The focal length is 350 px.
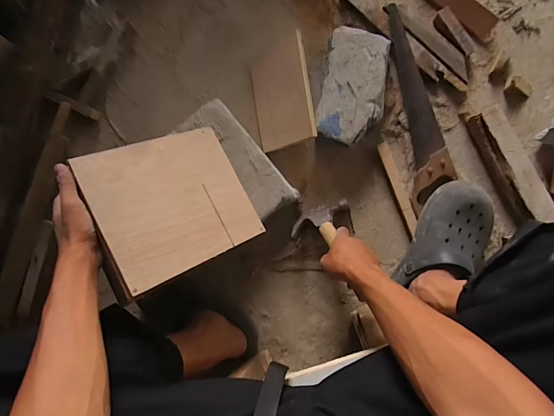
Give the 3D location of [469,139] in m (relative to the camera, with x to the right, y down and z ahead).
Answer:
(0.365, -0.131, 0.657)

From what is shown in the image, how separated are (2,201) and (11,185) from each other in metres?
0.04

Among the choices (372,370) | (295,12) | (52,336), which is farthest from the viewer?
(295,12)

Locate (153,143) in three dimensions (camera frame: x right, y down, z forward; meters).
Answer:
(-0.187, -0.097, 0.522)

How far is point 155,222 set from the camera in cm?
48.6

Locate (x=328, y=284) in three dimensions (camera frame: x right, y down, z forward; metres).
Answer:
(0.103, 0.153, 0.689)

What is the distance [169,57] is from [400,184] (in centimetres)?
55.5

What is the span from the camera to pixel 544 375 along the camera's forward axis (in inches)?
11.72

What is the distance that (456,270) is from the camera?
1.831 feet

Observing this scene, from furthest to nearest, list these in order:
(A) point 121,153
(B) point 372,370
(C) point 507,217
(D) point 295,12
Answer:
1. (D) point 295,12
2. (C) point 507,217
3. (A) point 121,153
4. (B) point 372,370

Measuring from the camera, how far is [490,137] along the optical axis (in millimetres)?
615

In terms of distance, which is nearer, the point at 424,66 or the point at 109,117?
the point at 424,66

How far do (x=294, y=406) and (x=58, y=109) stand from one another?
0.73 m

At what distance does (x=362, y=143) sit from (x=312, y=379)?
1.412ft

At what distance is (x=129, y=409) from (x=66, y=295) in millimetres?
144

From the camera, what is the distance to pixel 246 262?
709mm

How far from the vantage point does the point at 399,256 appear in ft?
2.21

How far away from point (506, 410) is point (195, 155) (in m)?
0.48

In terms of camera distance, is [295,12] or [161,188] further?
[295,12]

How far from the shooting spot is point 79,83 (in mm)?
757

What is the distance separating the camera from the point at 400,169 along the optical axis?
68.1 centimetres

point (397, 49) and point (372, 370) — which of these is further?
point (397, 49)

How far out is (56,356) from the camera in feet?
1.09
